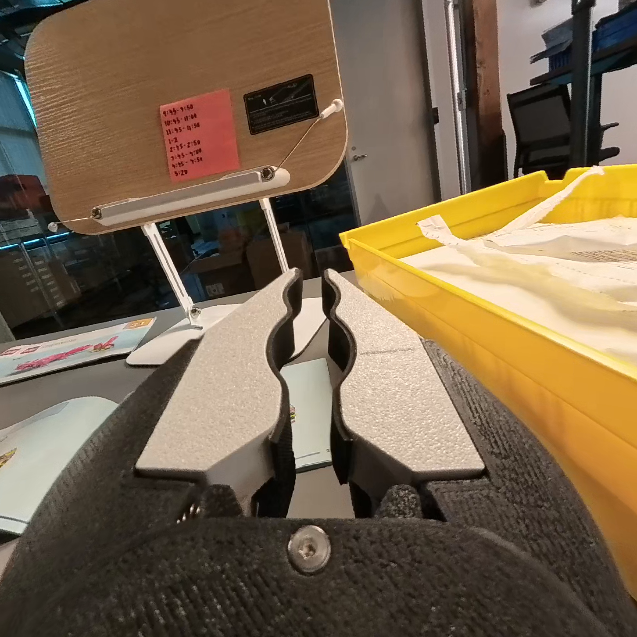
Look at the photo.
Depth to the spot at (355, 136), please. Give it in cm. 369.1 cm
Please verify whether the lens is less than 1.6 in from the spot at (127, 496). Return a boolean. false
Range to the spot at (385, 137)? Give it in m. 3.702 m
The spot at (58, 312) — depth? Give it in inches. 135.4 in
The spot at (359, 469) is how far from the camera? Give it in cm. 7.3 cm
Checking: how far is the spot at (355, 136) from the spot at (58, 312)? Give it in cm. 351.1 cm
